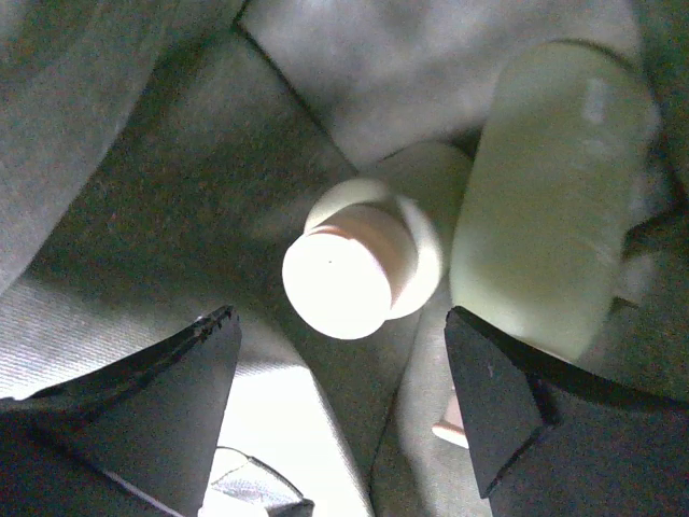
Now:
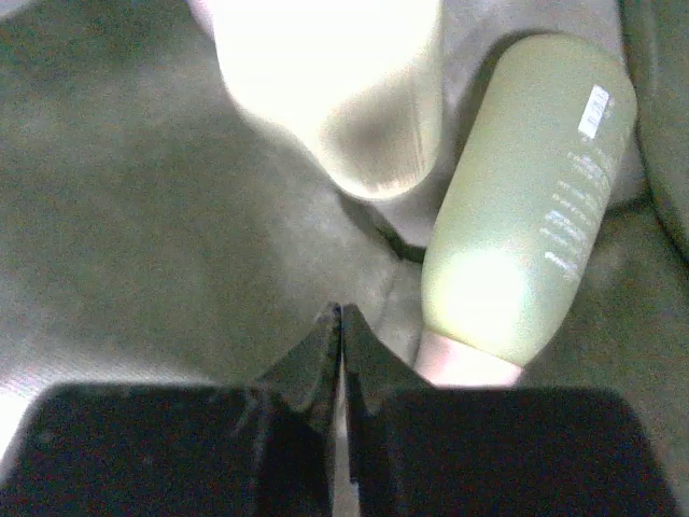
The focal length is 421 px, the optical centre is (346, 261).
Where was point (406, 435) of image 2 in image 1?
on the gripper
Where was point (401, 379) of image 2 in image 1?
on the gripper
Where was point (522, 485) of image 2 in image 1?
on the gripper
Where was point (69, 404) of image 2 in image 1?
on the gripper
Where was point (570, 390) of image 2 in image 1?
on the gripper
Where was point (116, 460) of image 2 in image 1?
on the gripper
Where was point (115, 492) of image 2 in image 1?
on the gripper
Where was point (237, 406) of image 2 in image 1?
on the gripper
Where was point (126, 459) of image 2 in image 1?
on the gripper
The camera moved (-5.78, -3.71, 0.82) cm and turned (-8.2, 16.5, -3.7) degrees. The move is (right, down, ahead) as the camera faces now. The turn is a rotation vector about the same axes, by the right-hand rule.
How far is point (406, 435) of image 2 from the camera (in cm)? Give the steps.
Same point in image 1: it moves with the camera, so can't triangulate
Estimated depth: about 3.2 cm
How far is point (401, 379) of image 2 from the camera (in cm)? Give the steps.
Same point in image 1: it moves with the camera, so can't triangulate
Estimated depth: about 8.1 cm
